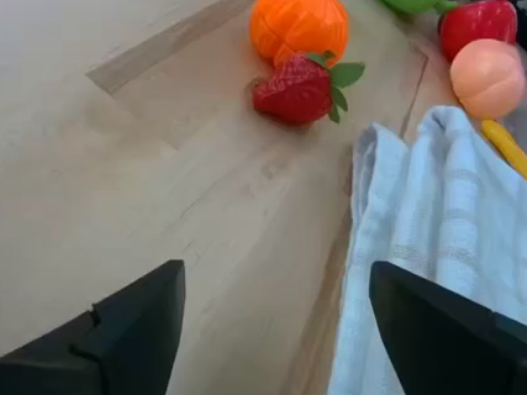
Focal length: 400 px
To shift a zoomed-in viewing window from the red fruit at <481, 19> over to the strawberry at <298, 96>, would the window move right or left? Left
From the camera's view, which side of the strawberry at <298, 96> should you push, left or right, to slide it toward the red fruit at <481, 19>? Left
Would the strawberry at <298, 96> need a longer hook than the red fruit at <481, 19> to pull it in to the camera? No
